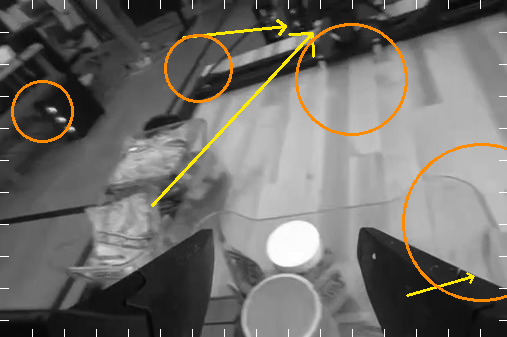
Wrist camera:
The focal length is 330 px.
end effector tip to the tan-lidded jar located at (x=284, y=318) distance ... 14.2 cm
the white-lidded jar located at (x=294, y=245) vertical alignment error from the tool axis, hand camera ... Down by 8.4 cm
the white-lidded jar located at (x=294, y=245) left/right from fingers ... Right by 1.7 cm
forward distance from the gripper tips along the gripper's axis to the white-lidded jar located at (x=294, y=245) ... 14.3 cm
